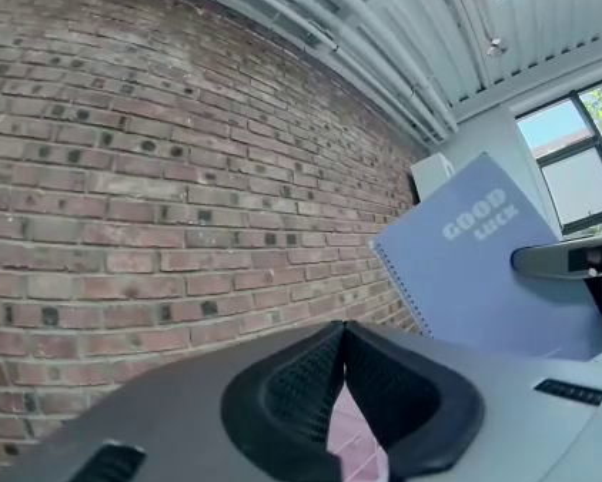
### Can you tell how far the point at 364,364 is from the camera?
9.0 centimetres

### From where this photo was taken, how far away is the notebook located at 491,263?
17.6 centimetres

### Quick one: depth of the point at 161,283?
47.8 centimetres

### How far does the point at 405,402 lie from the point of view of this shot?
6.5 centimetres

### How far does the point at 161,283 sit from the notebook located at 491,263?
61.0 centimetres

